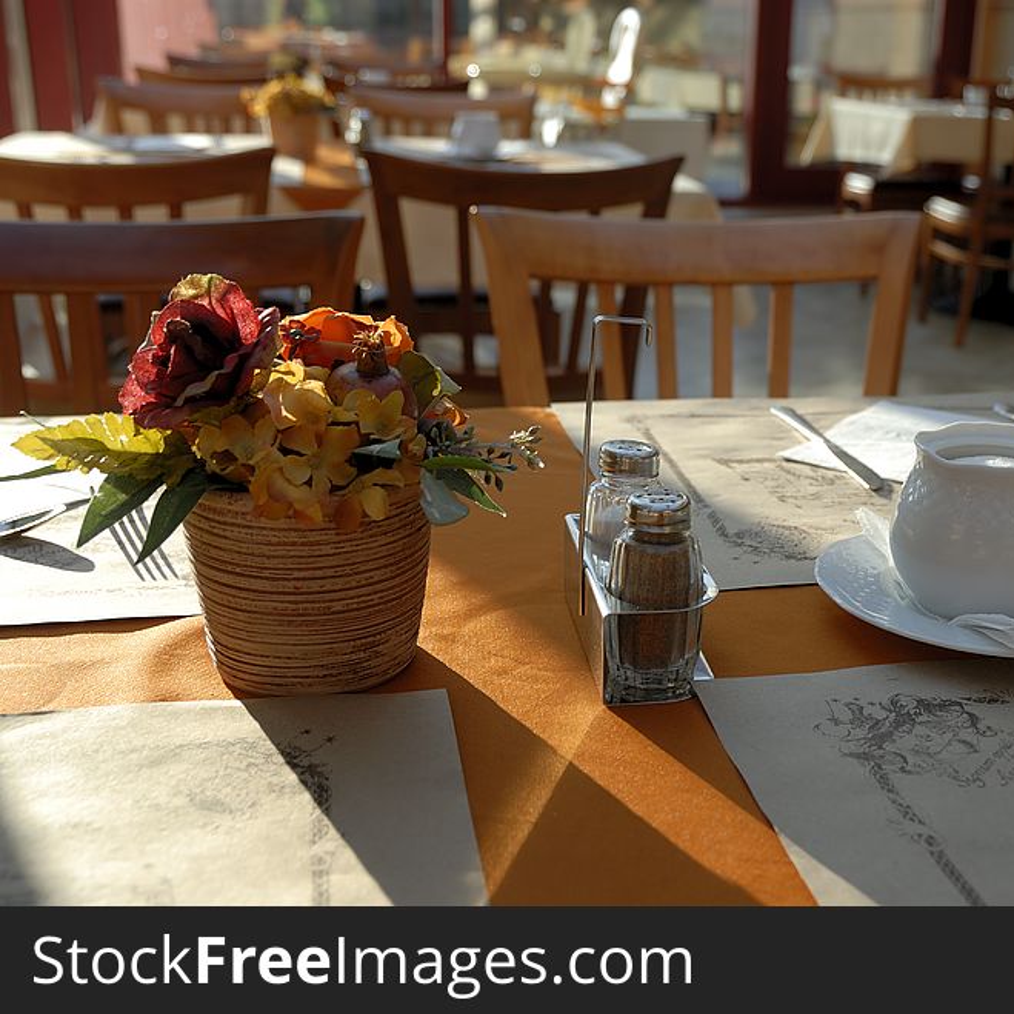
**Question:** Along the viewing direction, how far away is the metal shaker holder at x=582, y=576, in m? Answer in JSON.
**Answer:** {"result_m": 0.923}

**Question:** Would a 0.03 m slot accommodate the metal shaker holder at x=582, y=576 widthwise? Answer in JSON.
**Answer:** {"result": false}

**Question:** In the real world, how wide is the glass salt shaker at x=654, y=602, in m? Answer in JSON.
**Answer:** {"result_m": 0.039}

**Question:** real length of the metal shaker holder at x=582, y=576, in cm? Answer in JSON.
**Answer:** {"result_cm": 17.0}

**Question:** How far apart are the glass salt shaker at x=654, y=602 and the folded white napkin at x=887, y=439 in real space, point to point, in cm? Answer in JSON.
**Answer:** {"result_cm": 44.0}

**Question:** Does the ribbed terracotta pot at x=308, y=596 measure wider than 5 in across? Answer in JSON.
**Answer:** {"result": false}

